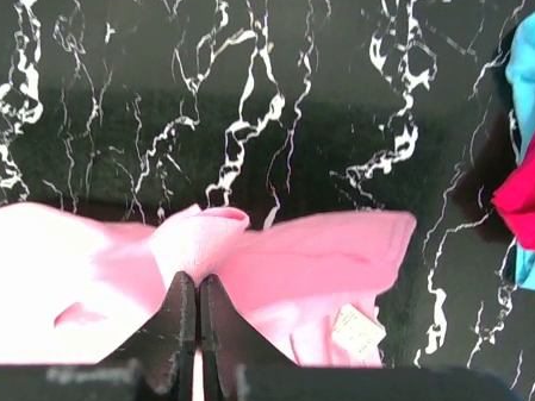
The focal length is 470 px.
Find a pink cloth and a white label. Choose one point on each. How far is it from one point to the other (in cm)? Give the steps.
Pink cloth: pixel (28, 282), depth ≈ 41.1 cm
White label: pixel (356, 332), depth ≈ 37.9 cm
Offset across the image ≈ 28.2 cm
Depth offset = 41.1 - 37.9 = 3.2 cm
Total distance = sqrt(offset across the image^2 + depth offset^2) = sqrt(28.2^2 + 3.2^2) = 28.4 cm
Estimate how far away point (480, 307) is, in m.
0.36
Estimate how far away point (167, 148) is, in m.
0.40
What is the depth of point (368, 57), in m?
0.37
